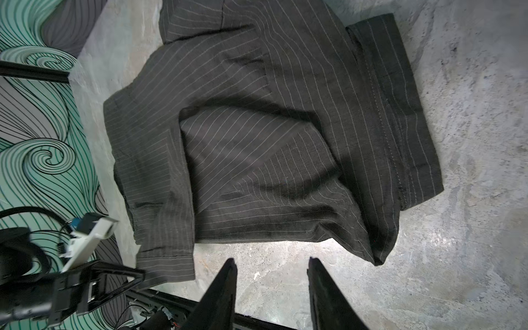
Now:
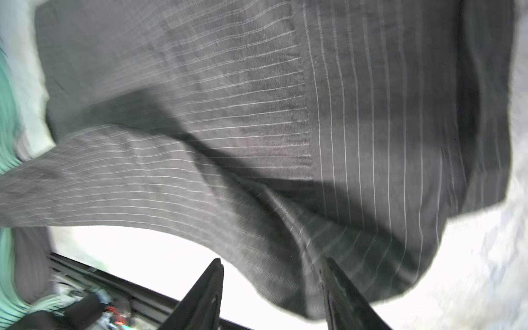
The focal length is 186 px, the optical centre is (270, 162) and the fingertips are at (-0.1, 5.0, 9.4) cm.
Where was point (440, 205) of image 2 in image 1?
[393, 199]
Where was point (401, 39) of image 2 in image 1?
[340, 88]
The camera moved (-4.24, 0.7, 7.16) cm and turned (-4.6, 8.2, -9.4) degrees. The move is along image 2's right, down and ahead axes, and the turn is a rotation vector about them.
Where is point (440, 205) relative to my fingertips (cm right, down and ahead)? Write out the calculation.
Same point in image 1: (393, 199)
Lens distortion: small
With the camera's turn undone = (393, 199) rotated by (4.6, -8.2, 9.4) degrees = (351, 197)
Parallax in x = 351 - 440 = -89 px
Pixels from centre = 351 - 270 = 81 px
Depth = (focal length · move right - pixels from centre · move ahead) / parallax = (186 · (-4.24) - 81 · 7.16) / (-89) = (-788.64 - 579.96) / (-89) = -1368.6 / (-89) = 15.4 cm
Right of the camera ≈ 14.1 cm
Down from the camera ≈ 3.3 cm
From the fingertips = (right, down, depth) - fingertips = (14.1, 3.3, 15.4) - (-0.1, 5.0, 9.4) = (14.2, -1.7, 6.0) cm
Between the fingers? no
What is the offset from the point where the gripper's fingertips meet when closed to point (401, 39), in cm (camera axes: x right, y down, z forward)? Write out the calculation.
Same point in image 1: (340, 88)
Lens distortion: small
With the camera's turn undone = (340, 88) rotated by (4.6, -8.2, 9.4) degrees = (325, 84)
Parallax in x = 325 - 401 = -76 px
Pixels from centre = 325 - 270 = 55 px
Depth = (focal length · move right - pixels from centre · move ahead) / parallax = (186 · (-4.24) - 55 · 7.16) / (-76) = (-788.64 - 393.8) / (-76) = -1182.44 / (-76) = 15.6 cm
Right of the camera ≈ 11.1 cm
Down from the camera ≈ -9.8 cm
From the fingertips = (right, down, depth) - fingertips = (11.1, -9.8, 15.6) - (-0.1, 5.0, 9.4) = (11.2, -14.8, 6.2) cm
Between the fingers? no
